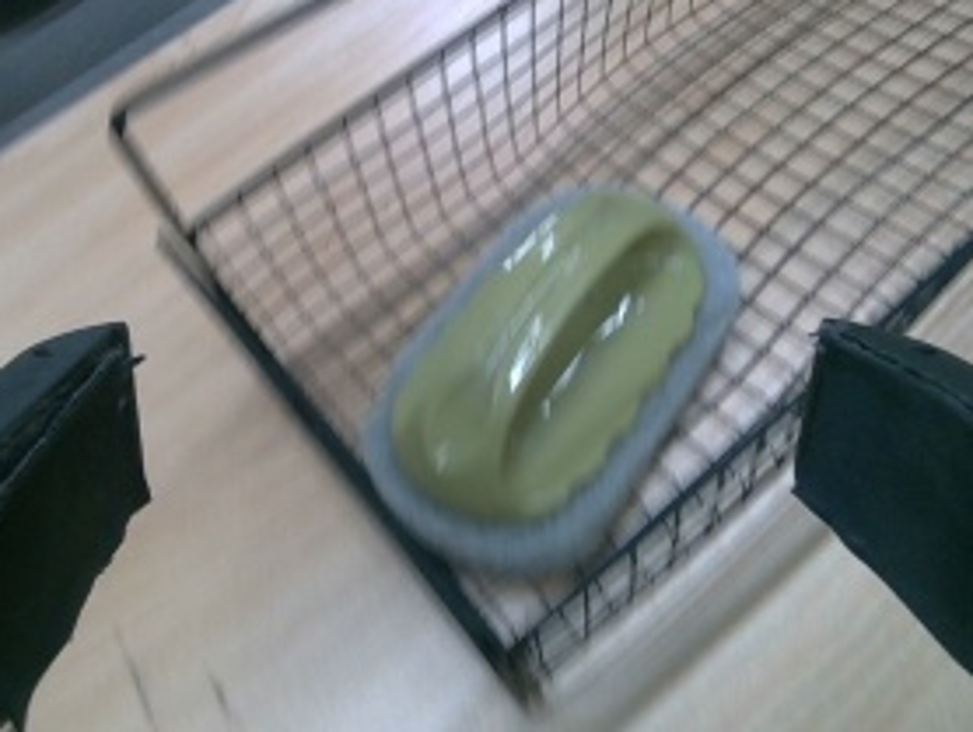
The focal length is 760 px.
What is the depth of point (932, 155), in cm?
26.1
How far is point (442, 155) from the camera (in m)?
0.32
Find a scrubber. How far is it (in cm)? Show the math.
Pixel: (551, 366)
Edges: (434, 548), (658, 205)
Size in pixels = sqrt((658 - 434)^2 + (548 - 205)^2) = 410 px
Physical size: about 12.0 cm
Depth = focal length * physical size / size in pixels = 760 * 12.0 / 410 = 22.2 cm
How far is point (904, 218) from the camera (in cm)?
25.1
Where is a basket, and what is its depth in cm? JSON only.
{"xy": [824, 61], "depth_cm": 29.5}
